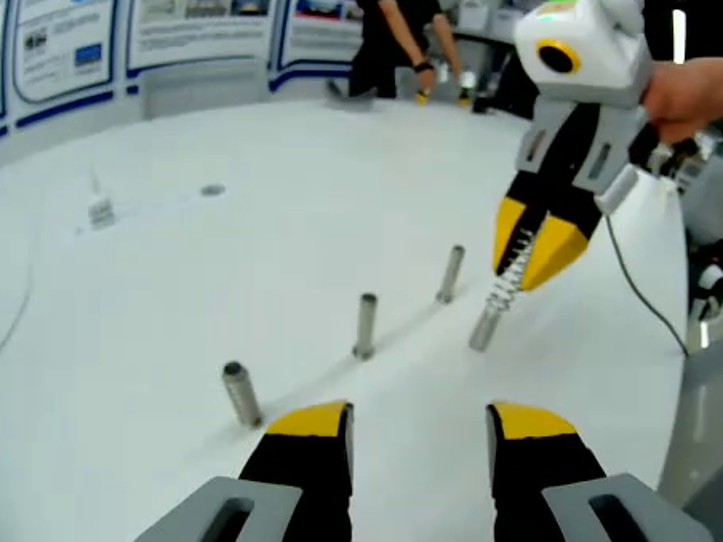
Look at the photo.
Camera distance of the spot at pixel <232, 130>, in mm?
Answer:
702
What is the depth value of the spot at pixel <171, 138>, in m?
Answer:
0.635
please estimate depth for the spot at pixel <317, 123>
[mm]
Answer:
803
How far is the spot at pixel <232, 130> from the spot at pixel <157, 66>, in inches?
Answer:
56.6
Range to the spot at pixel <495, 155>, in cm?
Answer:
77.1
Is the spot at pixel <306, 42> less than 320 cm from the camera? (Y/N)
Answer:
Y
